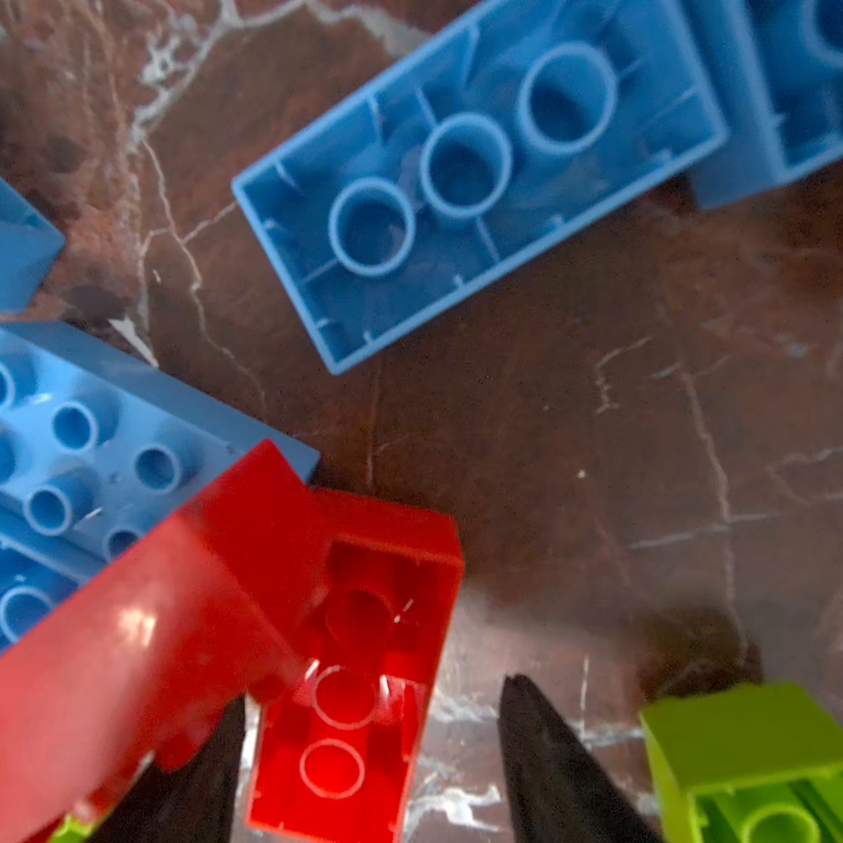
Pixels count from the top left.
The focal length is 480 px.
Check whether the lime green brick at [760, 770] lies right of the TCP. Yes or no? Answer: yes
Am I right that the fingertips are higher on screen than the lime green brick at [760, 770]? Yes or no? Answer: yes
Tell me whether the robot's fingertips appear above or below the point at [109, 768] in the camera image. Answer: above
